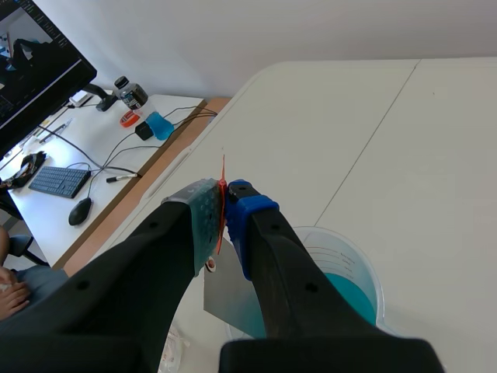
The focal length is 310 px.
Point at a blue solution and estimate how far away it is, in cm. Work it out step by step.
Position in the image: (161, 127)
Opposite edges: (148, 118), (169, 134)
Apparent size = sqrt((169 - 148)^2 + (134 - 118)^2) = 26 px
Actual size: about 8.3 cm
Depth = focal length * actual size / apparent size = 310 * 8.3 / 26 = 99.0 cm
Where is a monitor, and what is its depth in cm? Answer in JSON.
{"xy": [43, 70], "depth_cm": 112.0}
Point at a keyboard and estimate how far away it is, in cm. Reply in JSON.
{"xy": [52, 180], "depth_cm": 117.6}
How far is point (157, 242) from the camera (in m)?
0.083
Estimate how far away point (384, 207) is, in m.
0.291
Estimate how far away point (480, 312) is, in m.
0.211
